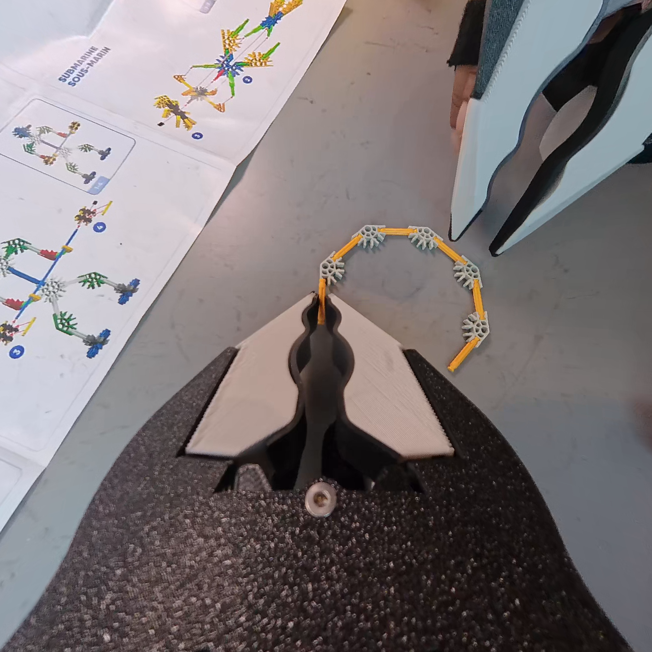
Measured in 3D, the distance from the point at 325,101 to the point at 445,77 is 10.0 centimeters.
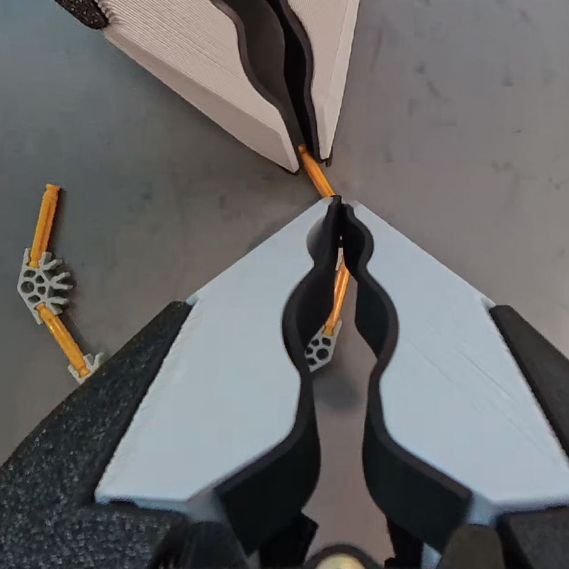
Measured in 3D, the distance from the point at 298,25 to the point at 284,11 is 0.5 centimeters.
